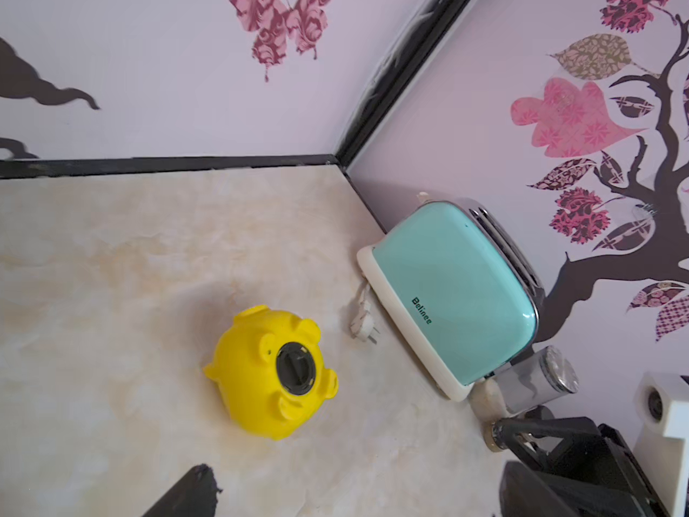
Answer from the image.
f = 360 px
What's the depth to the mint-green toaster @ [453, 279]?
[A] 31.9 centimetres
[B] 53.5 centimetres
[B]
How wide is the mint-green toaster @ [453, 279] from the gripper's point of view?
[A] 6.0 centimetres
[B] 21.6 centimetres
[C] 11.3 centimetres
[B]
